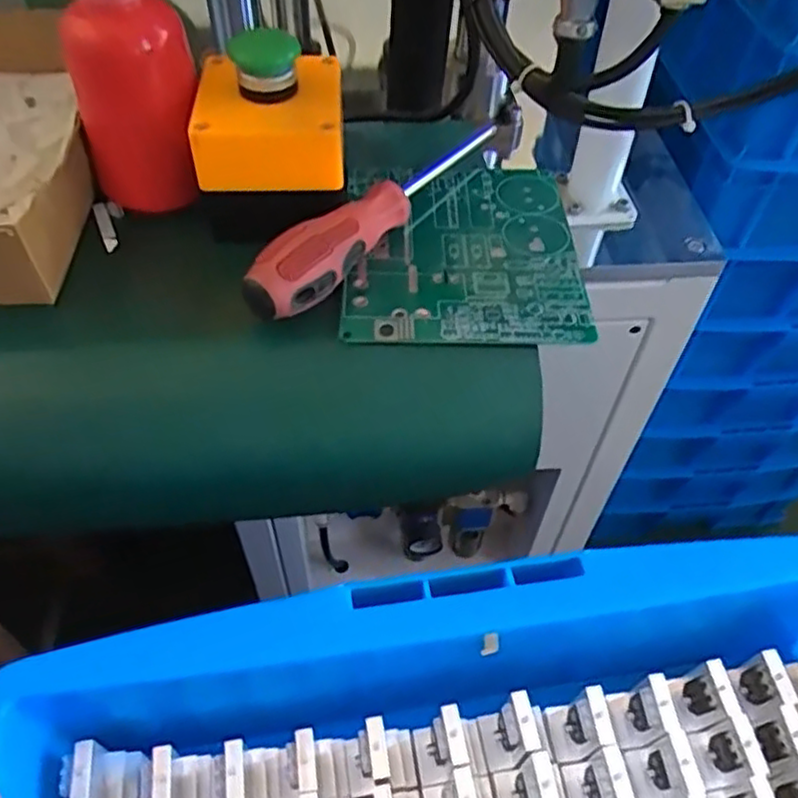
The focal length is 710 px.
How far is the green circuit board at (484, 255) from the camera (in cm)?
37.8
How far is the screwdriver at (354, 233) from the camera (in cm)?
37.2
